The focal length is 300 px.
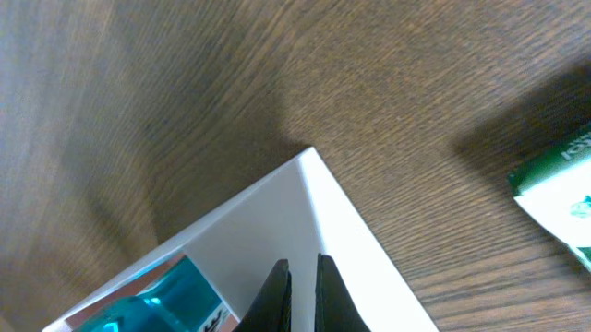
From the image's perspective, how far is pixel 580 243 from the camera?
0.322 feet

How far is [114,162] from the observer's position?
0.25 m

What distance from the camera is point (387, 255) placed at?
0.17 m

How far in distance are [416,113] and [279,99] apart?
0.07 m

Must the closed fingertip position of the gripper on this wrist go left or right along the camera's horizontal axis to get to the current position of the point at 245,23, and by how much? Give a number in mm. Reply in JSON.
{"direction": "left", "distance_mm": 24}

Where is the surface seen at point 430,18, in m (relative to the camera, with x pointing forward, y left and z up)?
(0.116, -0.054, 0.057)

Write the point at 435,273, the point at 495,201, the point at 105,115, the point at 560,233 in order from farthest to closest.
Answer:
the point at 105,115
the point at 435,273
the point at 495,201
the point at 560,233

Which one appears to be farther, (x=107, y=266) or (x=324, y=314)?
(x=107, y=266)

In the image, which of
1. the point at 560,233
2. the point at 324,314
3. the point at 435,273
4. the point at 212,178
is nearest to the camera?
the point at 324,314

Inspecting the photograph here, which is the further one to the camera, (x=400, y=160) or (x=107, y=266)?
(x=107, y=266)

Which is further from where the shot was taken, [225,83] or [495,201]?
[225,83]

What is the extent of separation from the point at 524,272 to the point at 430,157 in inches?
2.71

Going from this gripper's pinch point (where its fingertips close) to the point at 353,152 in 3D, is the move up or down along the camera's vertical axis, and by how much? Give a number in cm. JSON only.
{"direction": "up", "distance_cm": 4.1}

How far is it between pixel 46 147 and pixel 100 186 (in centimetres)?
8.0

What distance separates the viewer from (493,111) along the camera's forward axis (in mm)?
118

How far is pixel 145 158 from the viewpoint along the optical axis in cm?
23.1

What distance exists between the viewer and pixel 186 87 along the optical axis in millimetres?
185

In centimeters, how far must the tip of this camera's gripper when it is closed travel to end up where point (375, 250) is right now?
8.5

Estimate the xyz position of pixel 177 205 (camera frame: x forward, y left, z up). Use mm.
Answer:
(235, 90, -31)

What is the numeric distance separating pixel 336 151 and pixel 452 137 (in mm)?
54

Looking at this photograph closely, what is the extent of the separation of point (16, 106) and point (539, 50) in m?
0.41

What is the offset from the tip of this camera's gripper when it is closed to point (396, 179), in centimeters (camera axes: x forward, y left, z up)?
(5.2, -5.1, 2.8)

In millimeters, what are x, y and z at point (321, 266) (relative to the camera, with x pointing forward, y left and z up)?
(84, -8, -29)

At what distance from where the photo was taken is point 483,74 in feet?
0.38

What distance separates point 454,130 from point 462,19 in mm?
43

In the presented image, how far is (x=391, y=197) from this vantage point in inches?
5.98

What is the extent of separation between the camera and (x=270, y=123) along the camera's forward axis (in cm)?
16.8
